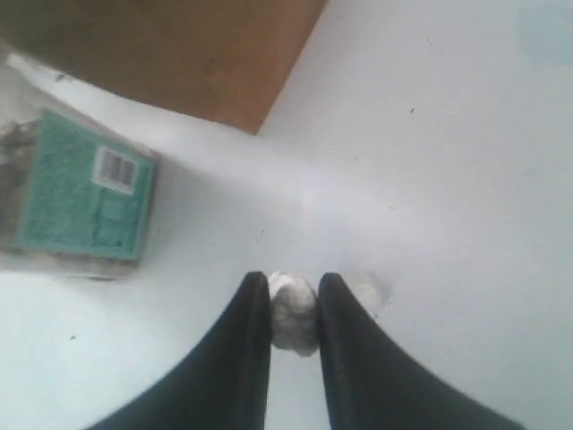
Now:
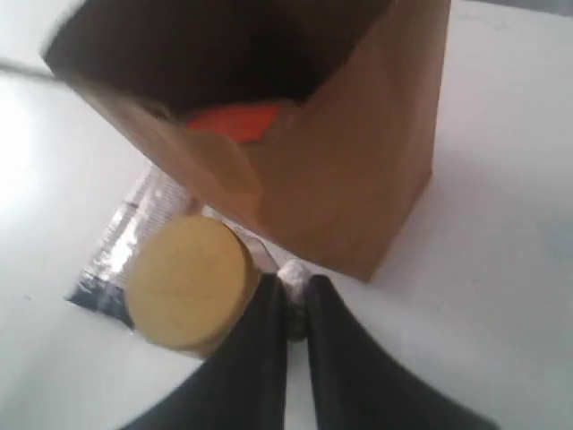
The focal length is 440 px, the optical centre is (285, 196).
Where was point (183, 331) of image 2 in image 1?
out of view
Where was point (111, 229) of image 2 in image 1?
out of view
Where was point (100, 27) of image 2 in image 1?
out of view
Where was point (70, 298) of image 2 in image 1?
out of view
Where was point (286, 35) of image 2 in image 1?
out of view
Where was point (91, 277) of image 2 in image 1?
out of view
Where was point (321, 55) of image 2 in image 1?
out of view
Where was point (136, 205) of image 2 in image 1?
out of view
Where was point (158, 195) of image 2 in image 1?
out of view
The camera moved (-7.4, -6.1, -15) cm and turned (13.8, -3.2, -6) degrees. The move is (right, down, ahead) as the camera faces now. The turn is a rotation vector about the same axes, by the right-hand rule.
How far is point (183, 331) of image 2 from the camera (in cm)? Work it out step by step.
In image 1: out of view, so can't triangulate
Estimated depth ≈ 28.6 cm
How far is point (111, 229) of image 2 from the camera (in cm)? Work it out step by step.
In image 1: out of view, so can't triangulate
Estimated depth ≈ 53.8 cm
